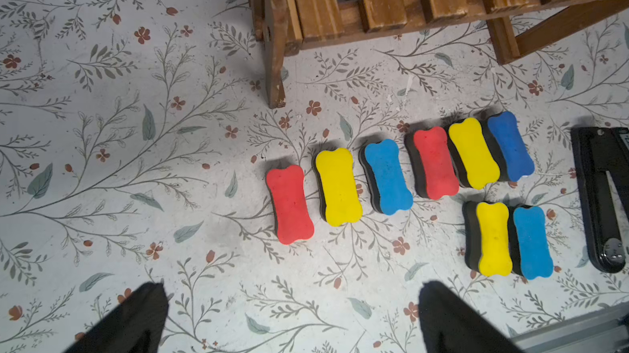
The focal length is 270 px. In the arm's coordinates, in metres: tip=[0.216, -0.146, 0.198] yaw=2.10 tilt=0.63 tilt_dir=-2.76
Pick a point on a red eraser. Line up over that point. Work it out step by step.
Red eraser: at (284, 179)
Going straight down, the gripper lands at: (269, 224)
Gap right in the picture ≈ 0.014 m
Gap up in the picture ≈ 0.043 m
Picture right, in the arm's axes = (cos(yaw), sin(yaw)) = (cos(2.10), sin(2.10)) = (-0.505, 0.863)
Picture up, in the arm's axes = (-sin(yaw), cos(yaw)) = (-0.863, -0.505)
Move = gap right · picture right + gap up · picture up = 0.014 · (-0.505, 0.863) + 0.043 · (-0.863, -0.505) = (-0.044, -0.010) m
New position = tip + move = (0.216, -0.146) + (-0.044, -0.010) = (0.172, -0.156) m
Length of the move = √((-0.044)² + (-0.010)²) = 0.045 m
Lined up before the move (within 0.02 m)? 0.045 ≥ 0.02, so no
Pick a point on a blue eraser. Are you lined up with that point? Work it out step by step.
Blue eraser: at (393, 196)
Going straight down, the gripper lands at: (269, 224)
Gap right in the picture ≈ 0.126 m
Gap up in the picture ≈ 0.026 m
Picture right, in the arm's axes = (cos(yaw), sin(yaw)) = (cos(2.10), sin(2.10)) = (-0.505, 0.863)
Picture up, in the arm's axes = (-sin(yaw), cos(yaw)) = (-0.863, -0.505)
Move = gap right · picture right + gap up · picture up = 0.126 · (-0.505, 0.863) + 0.026 · (-0.863, -0.505) = (-0.086, 0.096) m
New position = tip + move = (0.216, -0.146) + (-0.086, 0.096) = (0.130, -0.050) m
Length of the move = √((-0.086)² + 0.096²) = 0.129 m
Lined up (within 0.02 m)? 0.129 ≥ 0.02, so no
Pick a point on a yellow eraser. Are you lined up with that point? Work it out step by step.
Yellow eraser: at (332, 161)
Going straight down, the gripper lands at: (269, 224)
Gap right in the picture ≈ 0.063 m
Gap up in the picture ≈ 0.059 m
Picture right, in the arm's axes = (cos(yaw), sin(yaw)) = (cos(2.10), sin(2.10)) = (-0.505, 0.863)
Picture up, in the arm's axes = (-sin(yaw), cos(yaw)) = (-0.863, -0.505)
Move = gap right · picture right + gap up · picture up = 0.063 · (-0.505, 0.863) + 0.059 · (-0.863, -0.505) = (-0.083, 0.025) m
New position = tip + move = (0.216, -0.146) + (-0.083, 0.025) = (0.133, -0.121) m
Length of the move = √((-0.083)² + 0.025²) = 0.087 m
Lined up (within 0.02 m)? 0.087 ≥ 0.02, so no
